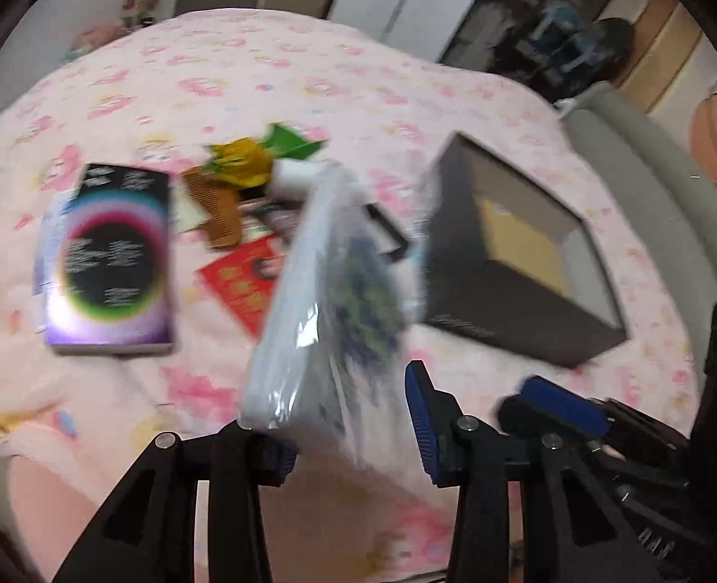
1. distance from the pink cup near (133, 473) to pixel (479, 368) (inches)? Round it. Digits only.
not in the image
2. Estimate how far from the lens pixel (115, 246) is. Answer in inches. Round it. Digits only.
7
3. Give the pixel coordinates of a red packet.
(246, 279)
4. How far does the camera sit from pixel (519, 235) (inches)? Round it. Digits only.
16
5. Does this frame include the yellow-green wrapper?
yes
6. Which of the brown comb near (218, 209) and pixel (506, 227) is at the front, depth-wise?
brown comb near (218, 209)
